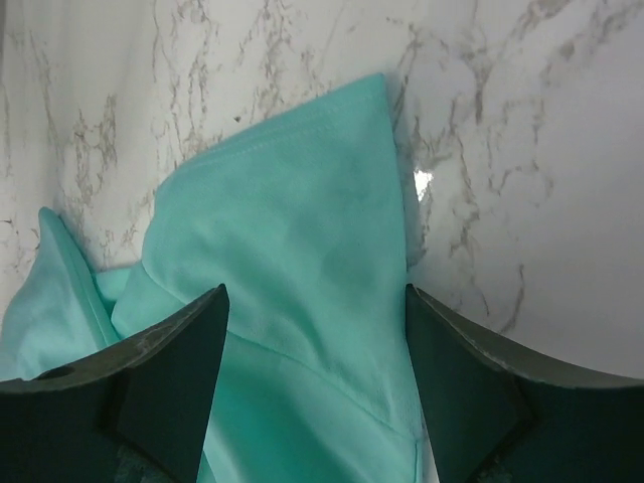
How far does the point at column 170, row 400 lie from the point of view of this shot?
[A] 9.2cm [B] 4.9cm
A
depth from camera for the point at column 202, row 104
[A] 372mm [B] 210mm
B
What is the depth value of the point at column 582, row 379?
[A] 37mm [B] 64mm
B
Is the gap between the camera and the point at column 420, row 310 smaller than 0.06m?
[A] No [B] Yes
A
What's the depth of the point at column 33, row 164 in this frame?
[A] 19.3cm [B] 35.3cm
B
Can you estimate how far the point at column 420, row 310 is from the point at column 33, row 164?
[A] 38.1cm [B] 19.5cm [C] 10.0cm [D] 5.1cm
A
